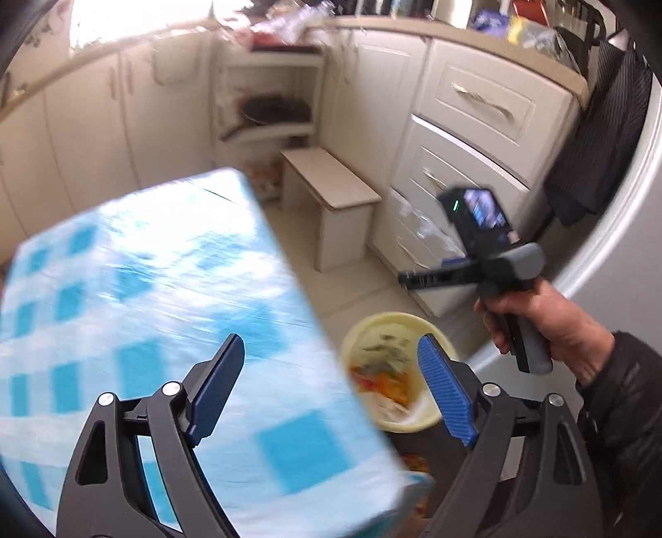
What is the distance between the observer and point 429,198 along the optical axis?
0.572 meters

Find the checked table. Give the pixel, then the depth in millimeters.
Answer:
(145,290), 216 millimeters

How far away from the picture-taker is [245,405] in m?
0.165

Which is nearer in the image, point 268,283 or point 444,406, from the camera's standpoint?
point 444,406

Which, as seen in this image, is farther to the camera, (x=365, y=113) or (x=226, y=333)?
(x=365, y=113)

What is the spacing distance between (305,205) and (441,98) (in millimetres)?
690

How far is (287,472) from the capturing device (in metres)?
0.134

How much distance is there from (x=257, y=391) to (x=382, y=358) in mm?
399

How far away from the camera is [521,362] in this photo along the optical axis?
187 millimetres

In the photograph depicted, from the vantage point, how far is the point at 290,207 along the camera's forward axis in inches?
39.02

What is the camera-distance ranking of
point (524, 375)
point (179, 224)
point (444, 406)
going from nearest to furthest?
point (444, 406), point (179, 224), point (524, 375)

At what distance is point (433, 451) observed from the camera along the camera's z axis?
47.1 cm

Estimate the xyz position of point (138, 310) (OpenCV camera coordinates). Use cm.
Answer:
(-19.0, 4.1, 19.9)

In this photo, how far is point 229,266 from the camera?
0.252m

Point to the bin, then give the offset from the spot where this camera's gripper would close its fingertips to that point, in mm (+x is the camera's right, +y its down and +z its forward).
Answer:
(414, 327), offset (161, 76, 327)

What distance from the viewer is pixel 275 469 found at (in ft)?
0.442

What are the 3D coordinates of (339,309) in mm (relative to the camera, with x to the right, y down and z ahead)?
(28, 118, 742)

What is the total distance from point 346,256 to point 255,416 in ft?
2.298

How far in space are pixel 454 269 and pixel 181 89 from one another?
104.2 centimetres
